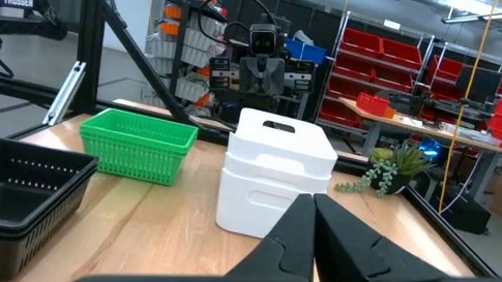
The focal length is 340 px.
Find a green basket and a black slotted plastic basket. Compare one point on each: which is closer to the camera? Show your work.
Green basket: pixel (140, 144), depth ≈ 45.7 cm
Black slotted plastic basket: pixel (16, 182), depth ≈ 37.3 cm
Compare the depths: 37.3 < 45.7
Answer: black slotted plastic basket
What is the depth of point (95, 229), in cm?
36.2
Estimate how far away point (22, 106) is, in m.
2.876
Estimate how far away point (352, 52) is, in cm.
397.7
